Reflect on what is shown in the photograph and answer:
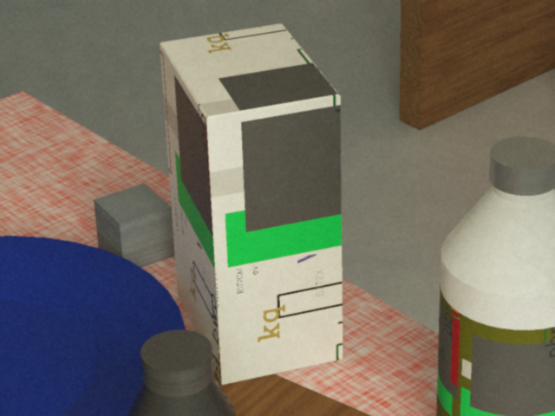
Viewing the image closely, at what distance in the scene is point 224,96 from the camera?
0.775 m

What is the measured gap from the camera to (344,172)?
111.12 inches

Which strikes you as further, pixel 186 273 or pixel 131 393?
pixel 186 273

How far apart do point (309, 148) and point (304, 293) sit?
84 millimetres

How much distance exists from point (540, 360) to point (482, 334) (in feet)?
0.093

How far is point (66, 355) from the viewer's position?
85.8 cm

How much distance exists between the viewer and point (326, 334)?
0.843m

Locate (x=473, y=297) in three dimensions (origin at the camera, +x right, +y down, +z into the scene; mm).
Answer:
(86, 39, 699)

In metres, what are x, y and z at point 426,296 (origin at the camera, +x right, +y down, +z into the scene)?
(0.230, 0.138, 2.479)

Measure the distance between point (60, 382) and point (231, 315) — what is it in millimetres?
99

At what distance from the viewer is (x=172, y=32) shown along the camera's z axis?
3359 millimetres

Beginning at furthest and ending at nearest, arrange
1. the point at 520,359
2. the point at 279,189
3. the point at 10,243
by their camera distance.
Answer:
the point at 10,243
the point at 279,189
the point at 520,359

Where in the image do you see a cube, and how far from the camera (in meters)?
[135,225], 0.923 meters

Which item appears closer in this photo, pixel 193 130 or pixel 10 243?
pixel 193 130

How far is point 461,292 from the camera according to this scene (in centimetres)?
70.4

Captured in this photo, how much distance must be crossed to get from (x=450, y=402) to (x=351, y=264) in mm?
1825

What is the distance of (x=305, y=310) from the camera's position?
83.1cm

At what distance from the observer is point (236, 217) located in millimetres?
789
